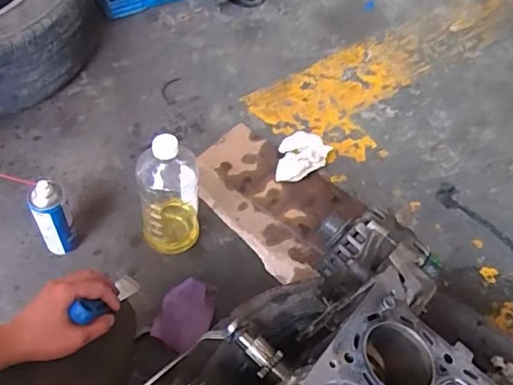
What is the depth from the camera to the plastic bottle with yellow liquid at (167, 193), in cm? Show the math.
Opposite edges: (161, 133), (177, 254)
Physical size parallel to the image plane ≈ 22.0 cm
Size in pixels = √((177 − 161)² + (254 − 133)²) = 122 px
Focal length ≈ 490 px
Distance = focal length × physical size ÷ size in pixels = 490 × 22.0 ÷ 122 = 88.4 cm
